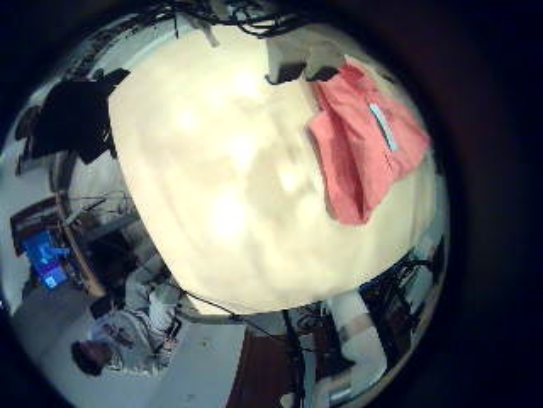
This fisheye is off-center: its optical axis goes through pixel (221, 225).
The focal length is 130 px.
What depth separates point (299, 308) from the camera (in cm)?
47.3

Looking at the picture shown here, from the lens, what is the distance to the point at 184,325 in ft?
5.247

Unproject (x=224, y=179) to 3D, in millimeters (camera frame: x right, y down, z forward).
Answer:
(5, -77, 201)

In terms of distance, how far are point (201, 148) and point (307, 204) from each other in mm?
199

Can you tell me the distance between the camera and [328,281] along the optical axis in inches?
8.34

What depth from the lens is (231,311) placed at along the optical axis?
0.965 ft

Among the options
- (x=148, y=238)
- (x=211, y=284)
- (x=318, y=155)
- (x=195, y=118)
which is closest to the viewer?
(x=318, y=155)

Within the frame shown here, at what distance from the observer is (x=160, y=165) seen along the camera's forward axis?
221mm

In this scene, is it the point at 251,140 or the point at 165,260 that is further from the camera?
the point at 165,260

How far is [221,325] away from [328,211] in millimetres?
1910

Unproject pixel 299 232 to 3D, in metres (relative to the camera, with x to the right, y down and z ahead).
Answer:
(0.134, 0.010, 0.198)

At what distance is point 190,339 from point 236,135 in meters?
2.116

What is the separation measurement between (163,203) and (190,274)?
18.2 cm

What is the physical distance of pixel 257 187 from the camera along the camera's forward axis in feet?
0.634

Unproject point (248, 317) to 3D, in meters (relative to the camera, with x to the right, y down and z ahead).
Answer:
(0.144, 0.488, 0.584)

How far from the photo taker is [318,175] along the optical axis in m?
0.159

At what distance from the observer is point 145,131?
0.202 meters

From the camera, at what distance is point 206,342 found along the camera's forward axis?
1.260 meters

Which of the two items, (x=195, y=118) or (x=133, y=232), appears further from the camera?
(x=133, y=232)

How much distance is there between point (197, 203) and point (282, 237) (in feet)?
0.539

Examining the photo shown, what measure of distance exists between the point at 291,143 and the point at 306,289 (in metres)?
0.290

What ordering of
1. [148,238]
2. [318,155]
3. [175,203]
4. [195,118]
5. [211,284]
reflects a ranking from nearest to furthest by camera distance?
1. [318,155]
2. [195,118]
3. [175,203]
4. [211,284]
5. [148,238]
